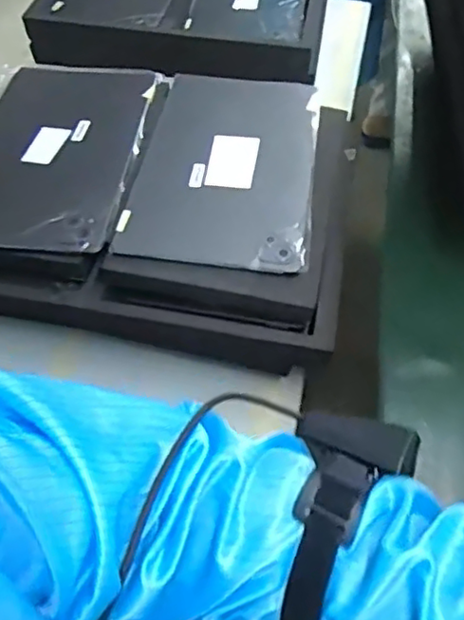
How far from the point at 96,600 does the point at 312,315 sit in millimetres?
273

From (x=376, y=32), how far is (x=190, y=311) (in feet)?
3.262

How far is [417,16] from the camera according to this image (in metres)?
0.777

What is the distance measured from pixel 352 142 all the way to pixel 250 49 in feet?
0.903

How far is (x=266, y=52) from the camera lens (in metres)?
0.823

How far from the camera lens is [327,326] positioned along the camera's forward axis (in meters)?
0.536

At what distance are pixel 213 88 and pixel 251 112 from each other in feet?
0.199

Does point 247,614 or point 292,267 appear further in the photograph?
point 292,267

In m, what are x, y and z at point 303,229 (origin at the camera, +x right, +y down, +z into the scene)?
(0.065, -0.076, 0.549)

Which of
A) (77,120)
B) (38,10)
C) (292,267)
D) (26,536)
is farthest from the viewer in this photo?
(38,10)

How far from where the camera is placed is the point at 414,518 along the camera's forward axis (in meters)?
0.365

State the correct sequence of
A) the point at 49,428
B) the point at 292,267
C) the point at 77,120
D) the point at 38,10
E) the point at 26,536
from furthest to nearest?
1. the point at 38,10
2. the point at 77,120
3. the point at 292,267
4. the point at 49,428
5. the point at 26,536

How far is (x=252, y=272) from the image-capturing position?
52.9 centimetres

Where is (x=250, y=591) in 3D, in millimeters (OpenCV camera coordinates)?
(11, 143, 362)

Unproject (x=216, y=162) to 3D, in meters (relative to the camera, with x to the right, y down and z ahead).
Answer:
(-0.014, -0.147, 0.588)

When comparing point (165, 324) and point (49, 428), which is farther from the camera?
point (165, 324)

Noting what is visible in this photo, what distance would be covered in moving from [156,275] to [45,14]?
0.538 metres

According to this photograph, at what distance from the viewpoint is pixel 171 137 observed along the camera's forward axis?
60.2 cm

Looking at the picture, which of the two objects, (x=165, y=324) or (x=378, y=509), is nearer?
(x=378, y=509)

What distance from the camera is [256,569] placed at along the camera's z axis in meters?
0.353

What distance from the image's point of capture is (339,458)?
39.5 cm

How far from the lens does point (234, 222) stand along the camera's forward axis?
1.805 ft

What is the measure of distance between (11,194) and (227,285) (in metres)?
0.227
